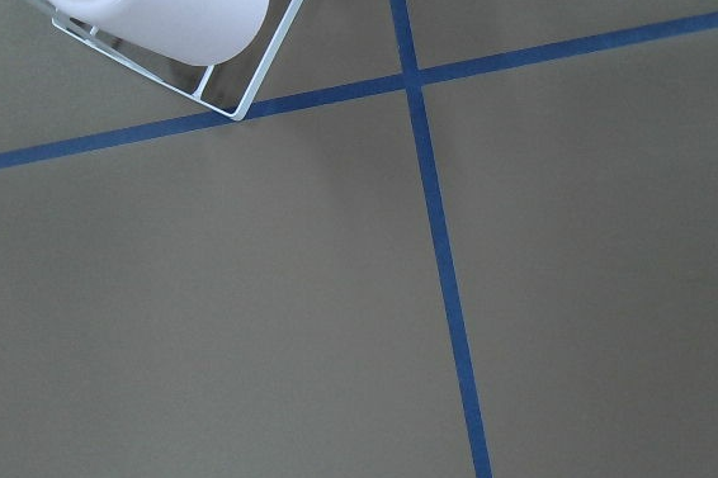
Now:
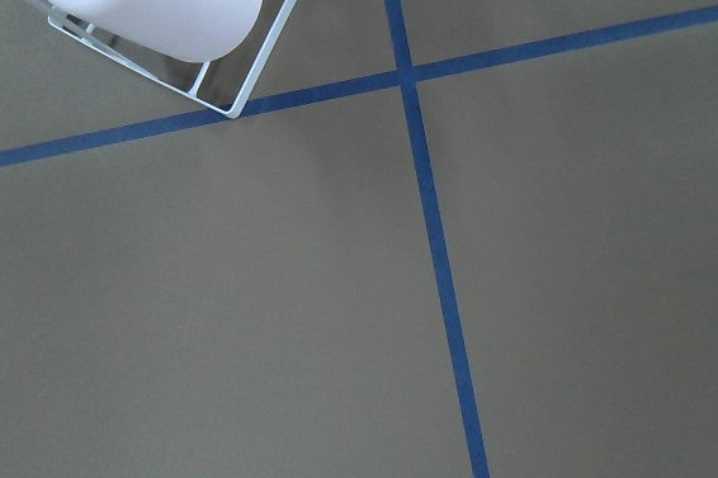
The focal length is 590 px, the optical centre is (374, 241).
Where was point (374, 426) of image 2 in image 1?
[378, 430]
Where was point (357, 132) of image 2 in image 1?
[361, 135]
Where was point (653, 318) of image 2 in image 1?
[659, 324]
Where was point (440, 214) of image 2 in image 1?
[445, 219]
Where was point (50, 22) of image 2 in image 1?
[53, 23]
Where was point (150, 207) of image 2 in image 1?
[153, 209]
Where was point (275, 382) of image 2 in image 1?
[279, 385]
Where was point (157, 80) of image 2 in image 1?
[161, 82]
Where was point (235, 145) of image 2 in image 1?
[239, 147]
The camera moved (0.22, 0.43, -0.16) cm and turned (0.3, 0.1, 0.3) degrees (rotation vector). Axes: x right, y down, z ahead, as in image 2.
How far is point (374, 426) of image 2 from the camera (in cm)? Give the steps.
Same point in image 1: (378, 430)
Lens distortion: small
Without the rotation = (378, 430) rotated by (-0.3, -0.1, -0.3) degrees = (378, 433)
Parallax in y = 433 - 426 = 7 px, too small to triangulate
Depth by eye: about 37.3 cm
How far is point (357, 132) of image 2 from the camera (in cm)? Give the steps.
Same point in image 1: (361, 135)
Lens distortion: small
Without the rotation = (361, 135) rotated by (-0.3, -0.1, -0.3) degrees = (359, 138)
Parallax in y = 138 - 132 = 6 px, too small to triangulate
Depth by eye: about 37.3 cm
